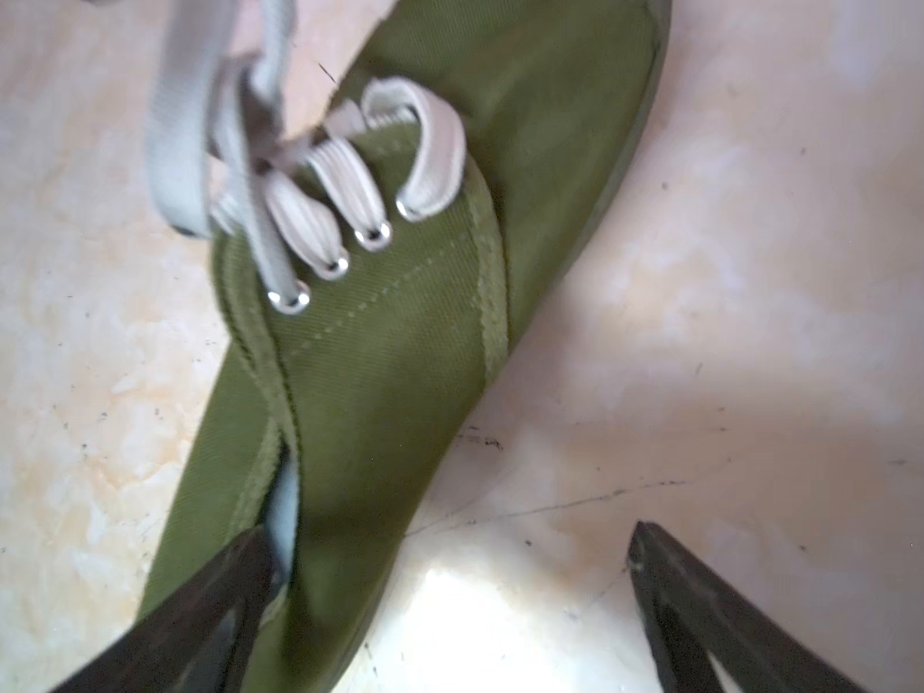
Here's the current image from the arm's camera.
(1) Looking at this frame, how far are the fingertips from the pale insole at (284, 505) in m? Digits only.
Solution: 0.042
